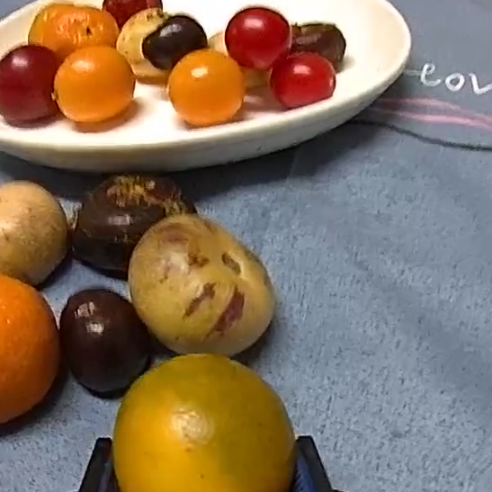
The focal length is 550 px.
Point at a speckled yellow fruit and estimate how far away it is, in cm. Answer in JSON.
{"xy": [203, 442], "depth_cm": 9.9}
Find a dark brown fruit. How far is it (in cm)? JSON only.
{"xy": [103, 333], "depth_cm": 15.7}
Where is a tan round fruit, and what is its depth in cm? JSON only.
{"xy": [13, 228], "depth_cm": 18.6}
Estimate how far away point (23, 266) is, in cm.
18.9
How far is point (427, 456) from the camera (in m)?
0.143
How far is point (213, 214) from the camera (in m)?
0.213
